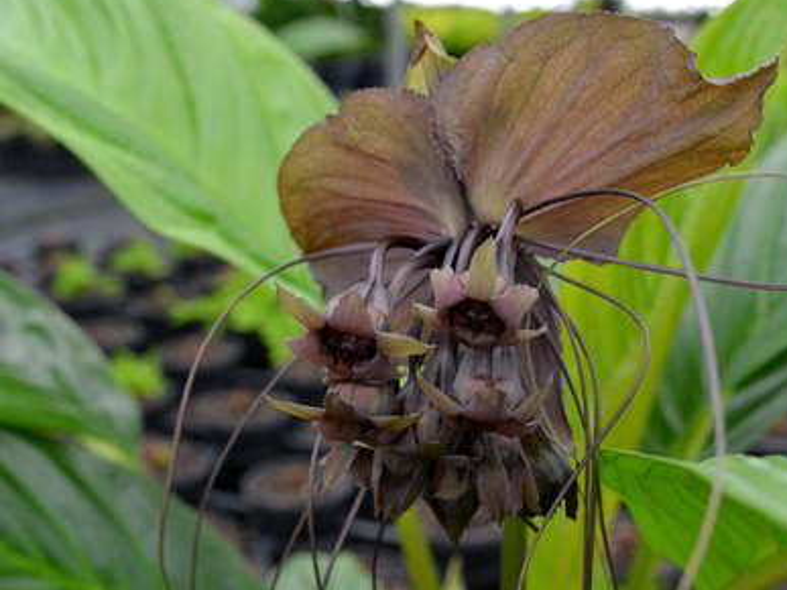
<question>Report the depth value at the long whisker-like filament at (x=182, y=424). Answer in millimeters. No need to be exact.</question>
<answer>488 millimetres</answer>
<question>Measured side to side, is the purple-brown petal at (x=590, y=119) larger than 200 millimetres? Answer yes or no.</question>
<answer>no</answer>
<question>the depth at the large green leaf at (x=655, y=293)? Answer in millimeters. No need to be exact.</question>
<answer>594 millimetres</answer>
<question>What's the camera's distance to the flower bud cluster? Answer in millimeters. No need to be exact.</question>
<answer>394 millimetres</answer>
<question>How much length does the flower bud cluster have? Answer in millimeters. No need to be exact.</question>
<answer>111 millimetres</answer>
